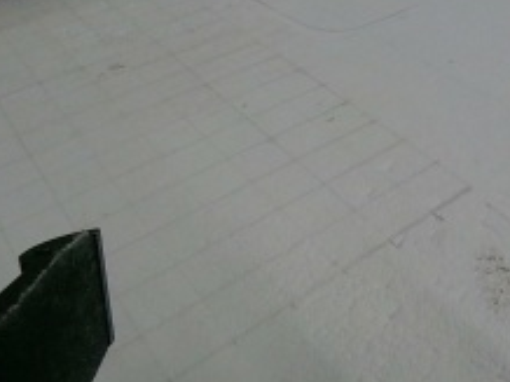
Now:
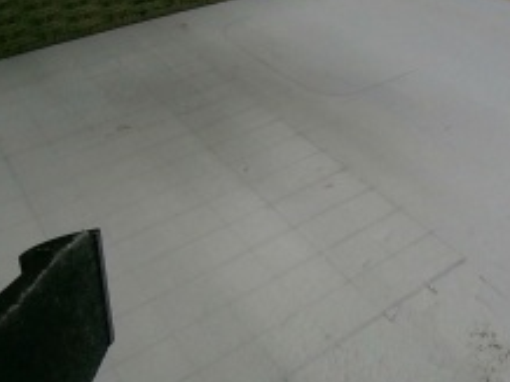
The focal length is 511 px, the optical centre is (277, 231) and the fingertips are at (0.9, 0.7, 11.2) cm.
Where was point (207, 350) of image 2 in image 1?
[212, 278]
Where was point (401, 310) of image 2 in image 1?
[407, 237]
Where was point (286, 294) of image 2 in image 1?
[290, 223]
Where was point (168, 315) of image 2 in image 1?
[171, 247]
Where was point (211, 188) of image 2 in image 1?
[210, 124]
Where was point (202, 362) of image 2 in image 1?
[207, 289]
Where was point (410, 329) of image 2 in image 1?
[417, 254]
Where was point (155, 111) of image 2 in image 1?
[149, 50]
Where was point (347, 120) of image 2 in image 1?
[347, 56]
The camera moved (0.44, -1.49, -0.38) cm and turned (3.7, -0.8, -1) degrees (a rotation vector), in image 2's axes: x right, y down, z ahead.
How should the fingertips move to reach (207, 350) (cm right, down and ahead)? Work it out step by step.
Match in image 1: (212, 278)
Lens distortion: small
With the camera's turn undone = (212, 278) rotated by (-3.7, 0.8, 1) degrees = (218, 310)
Parallax in y = 310 - 350 = -40 px
Pixels from centre = 310 - 231 = 79 px
Depth = (focal length · move down - pixels from centre · move ahead) / parallax = (511 · (-1.49) - 79 · (-0.38)) / (-40) = (-761.39 - (-30.02)) / (-40) = -731.37 / (-40) = 18.3 cm
Right of the camera = (x - centre x) · depth / focal length = (207 - 277) · 18.3 / 511 = -2.5 cm
Down from the camera = (y - centre y) · depth / focal length = (350 - 231) · 18.3 / 511 = 4.3 cm
From the fingertips = (right, down, depth) - fingertips = (-2.5, 4.3, 18.3) - (0.9, 0.7, 11.2) = (-3.4, 3.6, 7.1) cm
Between the fingers? no
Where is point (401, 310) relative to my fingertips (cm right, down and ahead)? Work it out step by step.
Match in image 1: (407, 237)
Lens distortion: small
With the camera's turn undone = (407, 237) rotated by (-3.7, 0.8, 1) degrees = (415, 273)
Parallax in y = 273 - 310 = -37 px
Pixels from centre = 273 - 231 = 42 px
Depth = (focal length · move down - pixels from centre · move ahead) / parallax = (511 · (-1.49) - 42 · (-0.38)) / (-37) = (-761.39 - (-15.96)) / (-37) = -745.43 / (-37) = 20.1 cm
Right of the camera = (x - centre x) · depth / focal length = (401 - 277) · 20.1 / 511 = 4.9 cm
Down from the camera = (y - centre y) · depth / focal length = (310 - 231) · 20.1 / 511 = 3.1 cm
From the fingertips = (right, down, depth) - fingertips = (4.9, 3.1, 20.1) - (0.9, 0.7, 11.2) = (4.0, 2.4, 8.9) cm
Between the fingers? no
